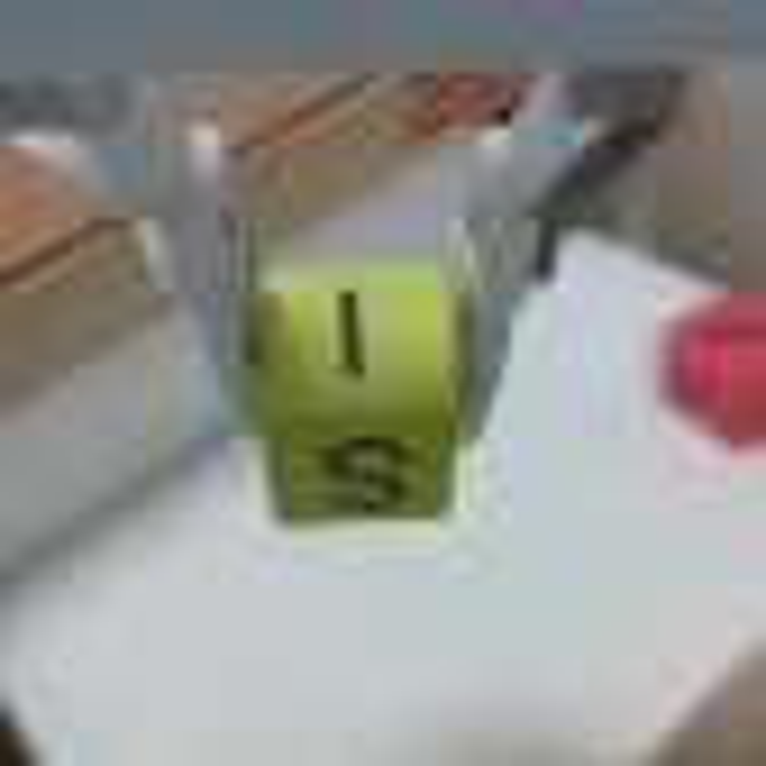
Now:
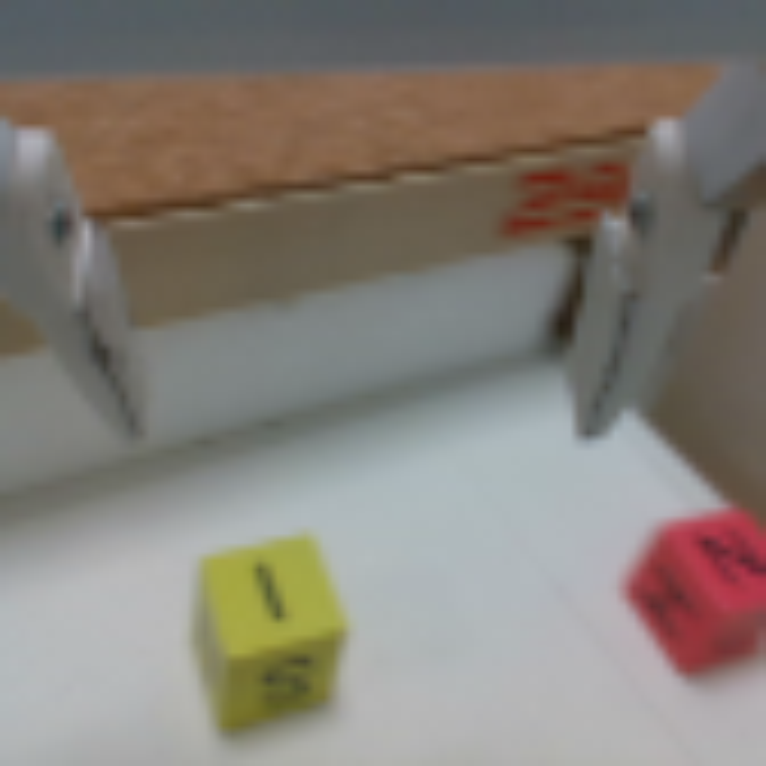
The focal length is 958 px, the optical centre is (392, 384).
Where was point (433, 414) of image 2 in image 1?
hidden
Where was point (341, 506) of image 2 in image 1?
hidden
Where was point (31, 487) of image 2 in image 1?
[116, 487]
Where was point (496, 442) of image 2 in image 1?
hidden
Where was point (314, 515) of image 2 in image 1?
hidden
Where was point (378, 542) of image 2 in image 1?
hidden
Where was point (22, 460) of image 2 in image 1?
[98, 466]
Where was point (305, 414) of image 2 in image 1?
hidden
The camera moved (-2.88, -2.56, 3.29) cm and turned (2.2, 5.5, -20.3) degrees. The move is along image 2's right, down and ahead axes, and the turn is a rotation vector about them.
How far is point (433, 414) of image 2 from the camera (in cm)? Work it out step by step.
In image 1: hidden, so can't triangulate
Depth by eye ≈ 37.8 cm
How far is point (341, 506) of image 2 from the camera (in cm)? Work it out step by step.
In image 1: hidden, so can't triangulate
Depth by eye ≈ 33.6 cm
